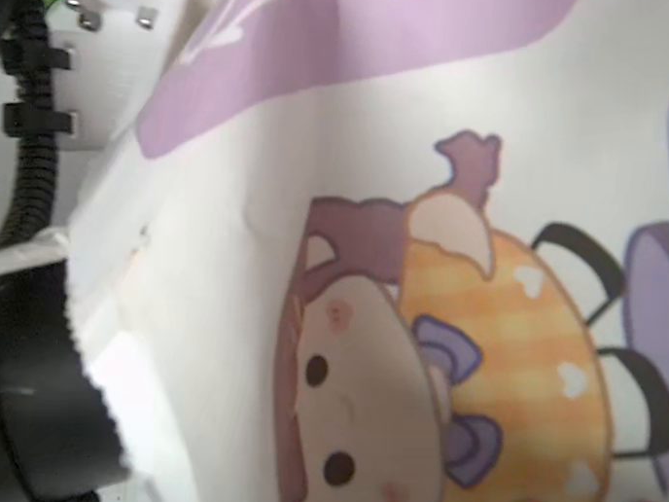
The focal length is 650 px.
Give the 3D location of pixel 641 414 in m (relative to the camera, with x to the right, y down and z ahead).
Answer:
(0.045, 0.022, 0.105)

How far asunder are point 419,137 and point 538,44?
2.3 centimetres

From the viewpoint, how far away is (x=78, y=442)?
0.441 ft

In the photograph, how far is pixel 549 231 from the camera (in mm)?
108

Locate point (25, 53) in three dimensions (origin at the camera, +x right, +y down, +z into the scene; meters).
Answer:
(-0.078, -0.046, 0.154)

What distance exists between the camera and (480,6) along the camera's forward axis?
0.346 ft

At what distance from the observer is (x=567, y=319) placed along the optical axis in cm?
10.7

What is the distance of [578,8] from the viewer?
103 millimetres

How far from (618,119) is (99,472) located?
11.9 cm

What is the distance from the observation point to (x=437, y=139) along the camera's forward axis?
0.111 meters

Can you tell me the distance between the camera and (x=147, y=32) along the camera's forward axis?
15.2 centimetres

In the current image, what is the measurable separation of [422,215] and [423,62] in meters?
0.024

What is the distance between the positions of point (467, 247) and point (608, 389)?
2.8 cm

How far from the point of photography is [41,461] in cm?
13.4

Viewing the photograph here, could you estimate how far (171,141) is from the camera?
0.294 ft

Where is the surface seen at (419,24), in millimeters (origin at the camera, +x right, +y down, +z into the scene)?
(14, -35, 108)
